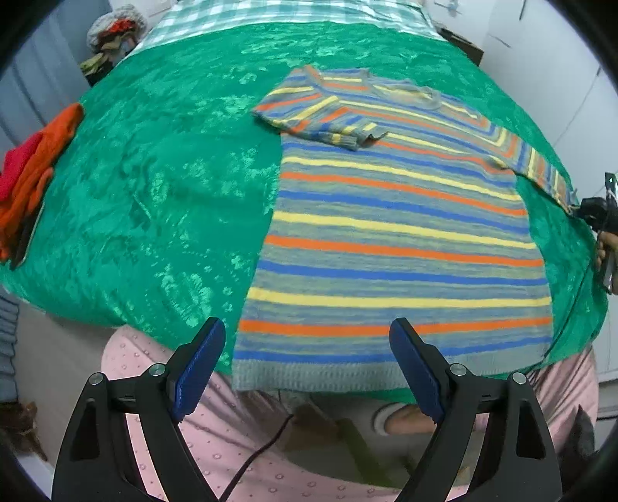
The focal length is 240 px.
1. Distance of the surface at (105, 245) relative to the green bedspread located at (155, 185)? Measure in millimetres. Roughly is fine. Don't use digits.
Ninety-seven millimetres.
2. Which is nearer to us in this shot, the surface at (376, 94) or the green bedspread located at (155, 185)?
The green bedspread located at (155, 185).
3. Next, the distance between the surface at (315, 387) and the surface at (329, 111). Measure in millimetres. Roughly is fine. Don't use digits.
Three hundred seventeen millimetres.
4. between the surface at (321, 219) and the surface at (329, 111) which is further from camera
The surface at (329, 111).
